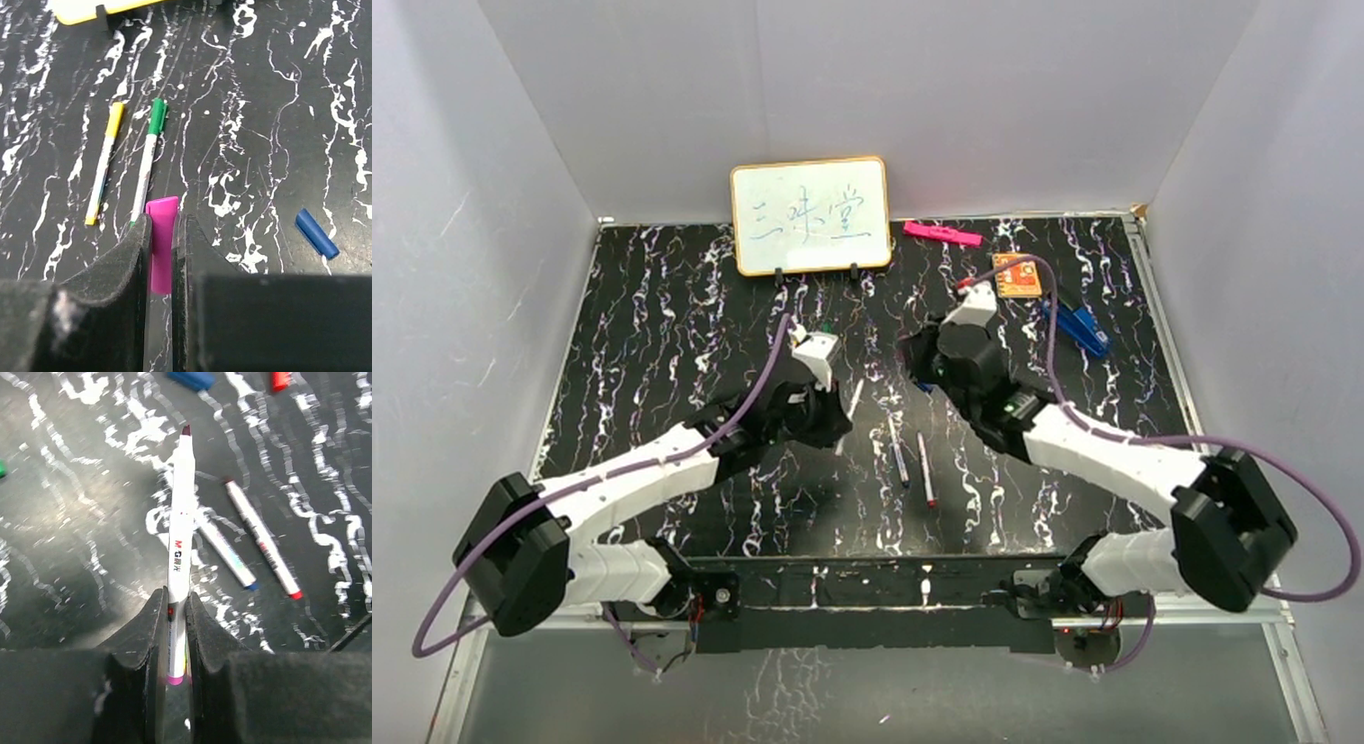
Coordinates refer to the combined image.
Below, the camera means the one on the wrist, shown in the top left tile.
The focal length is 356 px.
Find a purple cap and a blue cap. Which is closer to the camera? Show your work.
Purple cap: pixel (162, 213), depth ≈ 14.4 cm
Blue cap: pixel (316, 233), depth ≈ 27.3 cm
Depths: 14.4 < 27.3
Answer: purple cap
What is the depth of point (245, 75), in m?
0.355
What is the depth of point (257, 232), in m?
0.303
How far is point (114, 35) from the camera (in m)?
0.456
